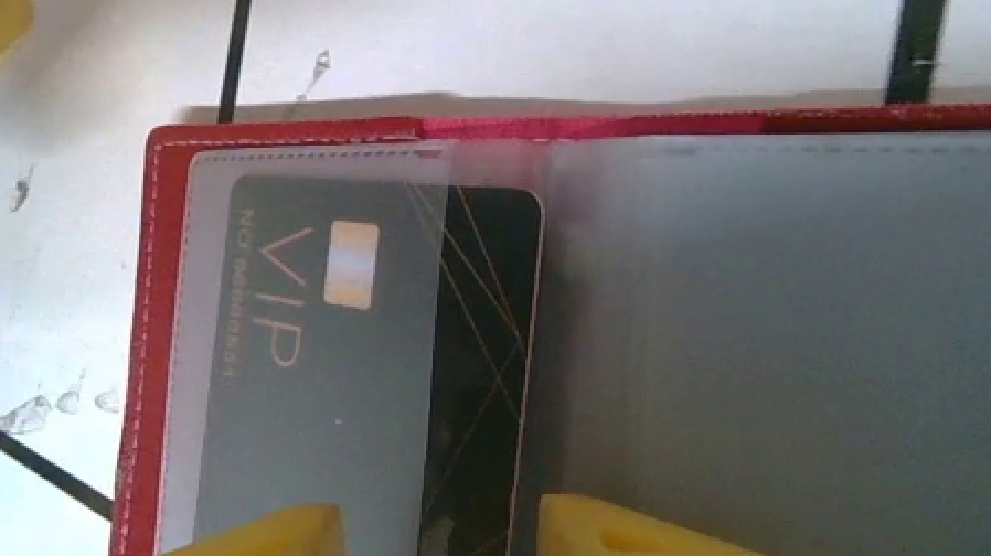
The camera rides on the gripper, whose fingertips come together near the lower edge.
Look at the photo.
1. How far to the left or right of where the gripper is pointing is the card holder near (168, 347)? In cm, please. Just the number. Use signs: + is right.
-4.3
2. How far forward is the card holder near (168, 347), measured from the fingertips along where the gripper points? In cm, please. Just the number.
4.9
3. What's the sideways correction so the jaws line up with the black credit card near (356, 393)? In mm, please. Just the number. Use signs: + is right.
-11
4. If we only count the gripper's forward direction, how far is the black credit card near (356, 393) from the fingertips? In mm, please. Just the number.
24
